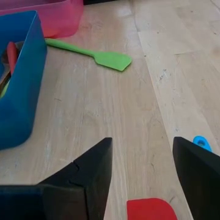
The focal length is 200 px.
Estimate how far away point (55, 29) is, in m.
0.40
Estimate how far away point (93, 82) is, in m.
0.29
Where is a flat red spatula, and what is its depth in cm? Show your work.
Location: (150, 209)
Opposite edges: (126, 209), (173, 209)
Span in pixels = 173 - 126 = 47 px
Real span ≈ 3.7 cm
Distance from the camera = focal length · real span / span in pixels = 200 · 3.7 / 47 = 15.7 cm
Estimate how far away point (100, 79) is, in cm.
29.2
